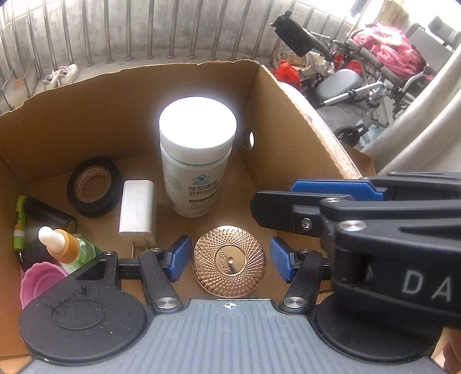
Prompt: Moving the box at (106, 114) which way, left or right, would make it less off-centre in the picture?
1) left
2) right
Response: 2) right

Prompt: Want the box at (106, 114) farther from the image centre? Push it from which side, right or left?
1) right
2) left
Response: 1) right

